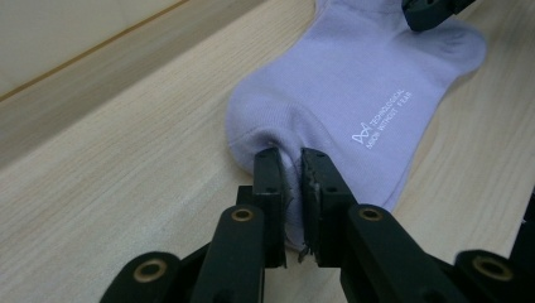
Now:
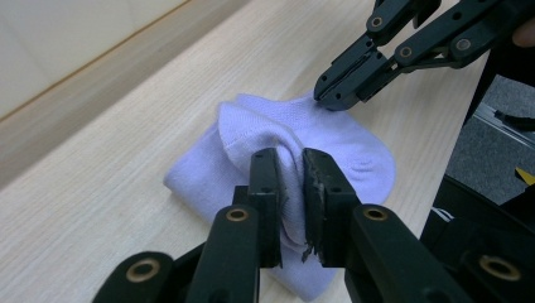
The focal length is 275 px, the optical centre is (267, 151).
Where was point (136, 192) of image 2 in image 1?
[207, 138]
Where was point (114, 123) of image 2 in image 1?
[184, 69]
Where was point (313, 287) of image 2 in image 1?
hidden
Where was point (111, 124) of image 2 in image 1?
[182, 70]
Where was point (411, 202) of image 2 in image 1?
[509, 178]
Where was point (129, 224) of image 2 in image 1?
[199, 168]
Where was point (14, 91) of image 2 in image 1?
[94, 27]
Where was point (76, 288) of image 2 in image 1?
[145, 227]
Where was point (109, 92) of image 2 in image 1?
[180, 41]
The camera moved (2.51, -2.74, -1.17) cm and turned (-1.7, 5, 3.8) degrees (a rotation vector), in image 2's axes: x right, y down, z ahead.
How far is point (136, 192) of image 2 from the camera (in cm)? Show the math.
Same point in image 1: (207, 138)
Lens distortion: small
Corrected for the turn = (207, 138) rotated by (1.7, -5, -3.8) degrees = (180, 134)
Disparity in y = 134 − 192 = -58 px
Pixels from centre = 134 − 151 = -17 px
Depth = (focal length × move down − pixels from centre × move ahead) / disparity = (275 × (-2.74) − (-17) × (-1.17)) / (-58) = (-753.5 − 19.89) / (-58) = -773.39 / (-58) = 13.3 cm
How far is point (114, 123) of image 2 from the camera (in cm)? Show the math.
Same point in image 1: (184, 69)
Lens distortion: small
Corrected for the turn = (184, 69) rotated by (1.7, -5, -3.8) degrees = (150, 64)
Disparity in y = 64 − 123 = -59 px
Pixels from centre = 64 − 151 = -87 px
Depth = (focal length × move down − pixels from centre × move ahead) / disparity = (275 × (-2.74) − (-87) × (-1.17)) / (-59) = (-753.5 − 101.79) / (-59) = -855.29 / (-59) = 14.5 cm
